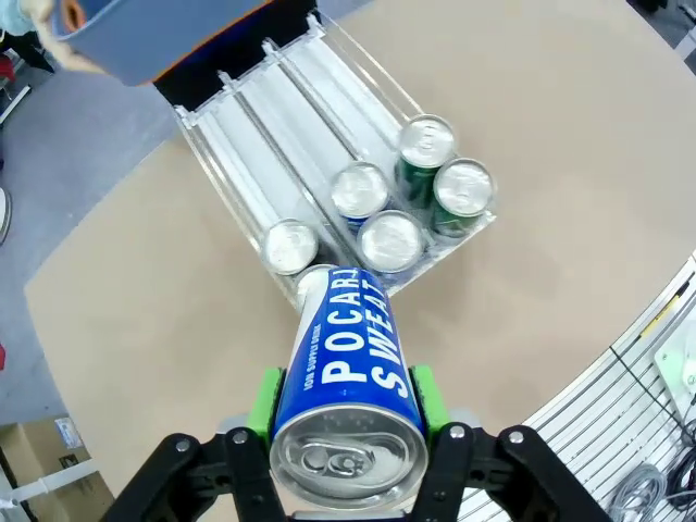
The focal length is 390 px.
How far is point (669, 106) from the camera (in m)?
0.425
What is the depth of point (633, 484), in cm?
46.8
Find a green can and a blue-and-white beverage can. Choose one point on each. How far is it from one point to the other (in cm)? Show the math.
Green can: pixel (426, 140), depth ≈ 32.5 cm
Blue-and-white beverage can: pixel (349, 450), depth ≈ 10.7 cm
Gap across the image ≈ 17.6 cm
Depth gap = 32.5 - 10.7 = 21.8 cm
Total distance = √(gap across the image² + depth gap²) = √(17.6² + 21.8²) = 28.0 cm
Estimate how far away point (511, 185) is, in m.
0.447
